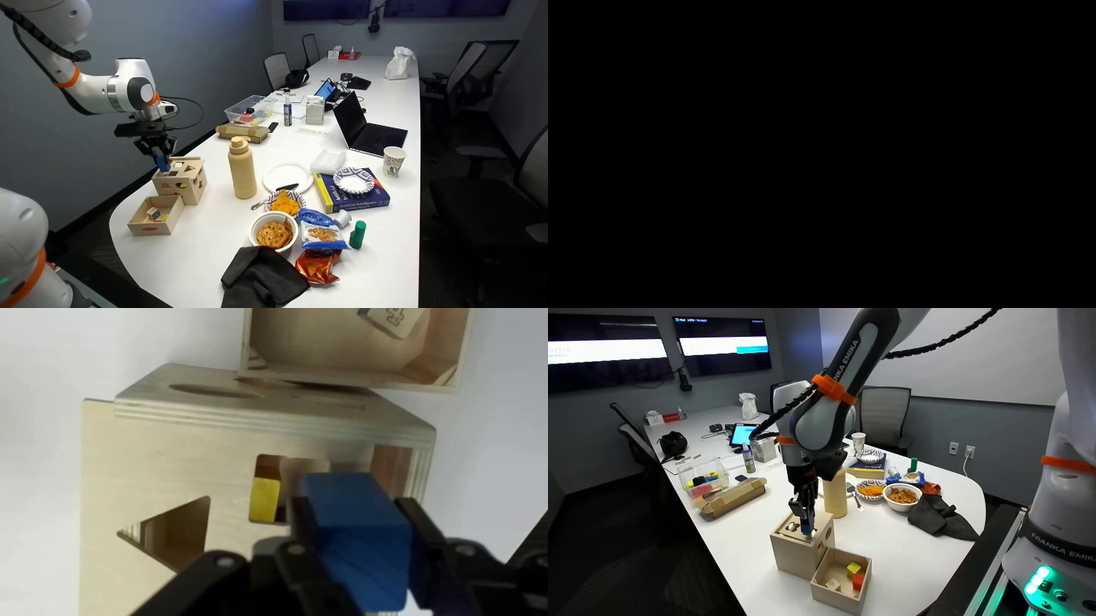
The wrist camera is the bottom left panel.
the bigger block at column 360, row 538 depth estimate (metres) ... 0.143
camera range to the blue block at column 359, row 499 (metres) ... 0.162
camera depth of point column 11, row 441 (metres) ... 0.342
depth order point column 224, row 379 vs point column 308, row 514 - farther ... point column 224, row 379
point column 403, row 363 vs point column 305, row 578 farther ... point column 403, row 363
